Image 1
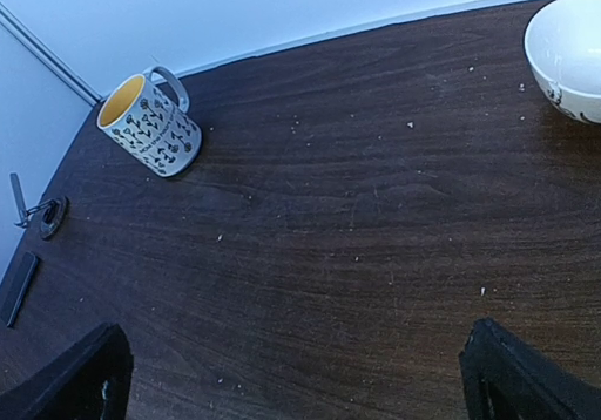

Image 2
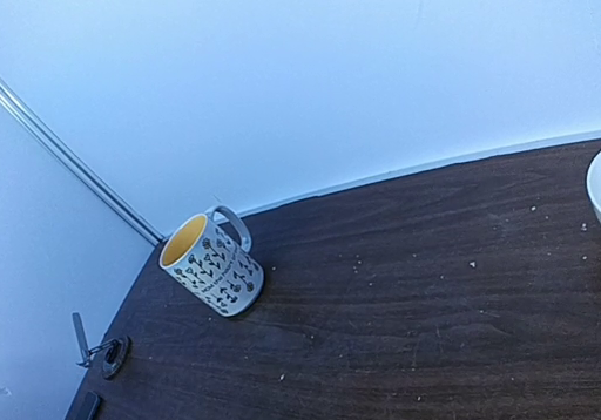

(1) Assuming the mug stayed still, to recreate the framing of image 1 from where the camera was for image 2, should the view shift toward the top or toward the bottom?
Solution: toward the bottom
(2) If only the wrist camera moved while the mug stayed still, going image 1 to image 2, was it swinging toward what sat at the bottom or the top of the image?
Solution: the top
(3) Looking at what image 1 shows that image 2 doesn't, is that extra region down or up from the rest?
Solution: down
